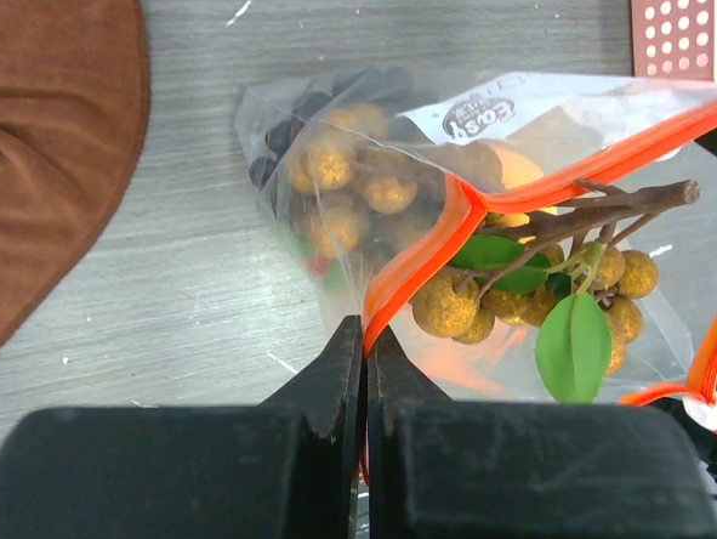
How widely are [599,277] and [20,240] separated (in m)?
0.338

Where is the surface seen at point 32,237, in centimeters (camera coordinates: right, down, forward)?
(-21.2, -2.1, 31.1)

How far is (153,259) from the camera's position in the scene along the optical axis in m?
0.339

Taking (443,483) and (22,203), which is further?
(22,203)

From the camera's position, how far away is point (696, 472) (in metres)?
0.031

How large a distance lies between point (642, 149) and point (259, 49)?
0.277 meters

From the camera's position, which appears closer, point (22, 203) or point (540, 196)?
point (540, 196)

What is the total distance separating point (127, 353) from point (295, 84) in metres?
0.228

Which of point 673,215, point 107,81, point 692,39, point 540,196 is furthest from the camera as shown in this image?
point 673,215

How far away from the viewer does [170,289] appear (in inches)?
13.67

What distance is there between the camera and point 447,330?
0.180 meters

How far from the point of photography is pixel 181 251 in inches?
13.53

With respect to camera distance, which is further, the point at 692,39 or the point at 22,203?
the point at 692,39

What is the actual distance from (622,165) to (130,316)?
32.6 cm

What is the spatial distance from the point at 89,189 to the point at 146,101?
0.069 metres

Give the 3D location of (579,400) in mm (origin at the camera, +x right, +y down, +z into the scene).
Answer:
(74, 44, 157)

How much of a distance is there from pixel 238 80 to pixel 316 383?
291 millimetres

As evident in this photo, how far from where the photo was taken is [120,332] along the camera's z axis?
1.127 ft

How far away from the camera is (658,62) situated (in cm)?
39.2

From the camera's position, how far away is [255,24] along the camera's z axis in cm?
32.5

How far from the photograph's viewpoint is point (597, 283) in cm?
16.5

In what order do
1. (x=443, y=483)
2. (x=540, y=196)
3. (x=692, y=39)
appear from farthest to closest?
(x=692, y=39)
(x=540, y=196)
(x=443, y=483)

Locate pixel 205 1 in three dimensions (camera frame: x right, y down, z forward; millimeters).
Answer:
(-100, -176, 313)
